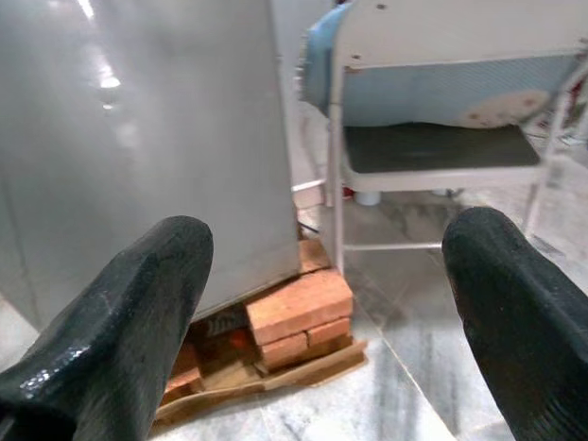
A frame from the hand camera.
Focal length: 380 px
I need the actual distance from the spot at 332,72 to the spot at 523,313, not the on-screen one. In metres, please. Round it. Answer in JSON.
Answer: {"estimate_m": 0.63}
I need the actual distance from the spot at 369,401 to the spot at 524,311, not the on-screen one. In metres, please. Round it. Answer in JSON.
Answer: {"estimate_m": 0.81}
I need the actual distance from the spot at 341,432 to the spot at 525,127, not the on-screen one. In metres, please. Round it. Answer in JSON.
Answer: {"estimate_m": 0.73}
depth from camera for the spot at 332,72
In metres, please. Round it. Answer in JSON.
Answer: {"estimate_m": 0.64}
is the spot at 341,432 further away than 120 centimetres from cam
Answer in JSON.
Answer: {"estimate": false}
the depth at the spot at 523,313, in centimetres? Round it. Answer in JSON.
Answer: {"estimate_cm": 7}
